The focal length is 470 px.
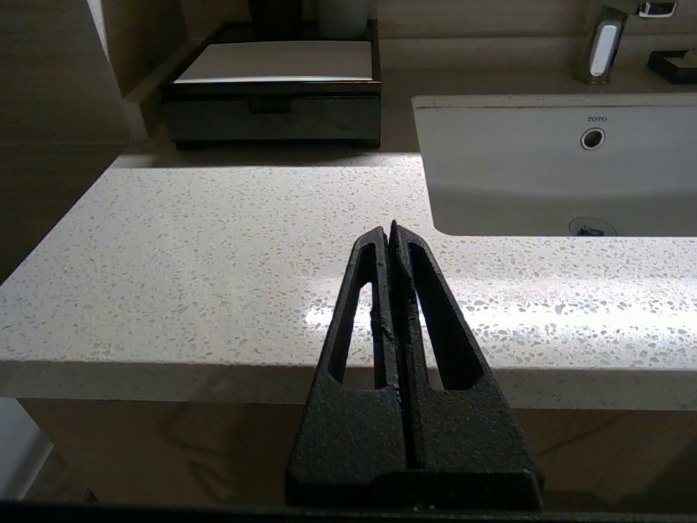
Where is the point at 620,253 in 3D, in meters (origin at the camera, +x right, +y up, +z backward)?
(0.202, 0.006, -0.349)

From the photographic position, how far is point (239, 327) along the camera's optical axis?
0.996ft

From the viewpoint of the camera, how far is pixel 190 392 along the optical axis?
298 mm

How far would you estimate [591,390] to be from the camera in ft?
0.92

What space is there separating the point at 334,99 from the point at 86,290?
10.89 inches

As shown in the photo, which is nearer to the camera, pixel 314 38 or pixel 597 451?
pixel 597 451

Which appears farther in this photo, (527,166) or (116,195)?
(527,166)

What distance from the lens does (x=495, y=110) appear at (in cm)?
61.6

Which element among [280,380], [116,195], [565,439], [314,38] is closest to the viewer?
[280,380]

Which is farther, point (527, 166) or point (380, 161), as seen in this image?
point (527, 166)

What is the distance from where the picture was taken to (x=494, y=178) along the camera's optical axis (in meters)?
0.66

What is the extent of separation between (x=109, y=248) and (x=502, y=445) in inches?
14.46

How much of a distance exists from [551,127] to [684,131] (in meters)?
0.17

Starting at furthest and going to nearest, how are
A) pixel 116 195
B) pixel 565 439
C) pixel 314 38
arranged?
pixel 314 38
pixel 116 195
pixel 565 439

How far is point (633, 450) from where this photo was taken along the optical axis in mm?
354

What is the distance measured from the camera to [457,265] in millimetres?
345

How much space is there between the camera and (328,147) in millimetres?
502

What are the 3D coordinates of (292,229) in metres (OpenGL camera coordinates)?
(-0.045, 0.025, -0.385)

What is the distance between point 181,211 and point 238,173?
0.08 meters

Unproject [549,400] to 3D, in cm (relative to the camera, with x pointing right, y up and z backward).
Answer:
(12.3, -8.5, -28.7)

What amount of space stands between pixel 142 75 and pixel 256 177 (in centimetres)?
22.4

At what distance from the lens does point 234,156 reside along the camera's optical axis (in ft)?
1.60

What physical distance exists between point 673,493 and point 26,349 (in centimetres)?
50.8
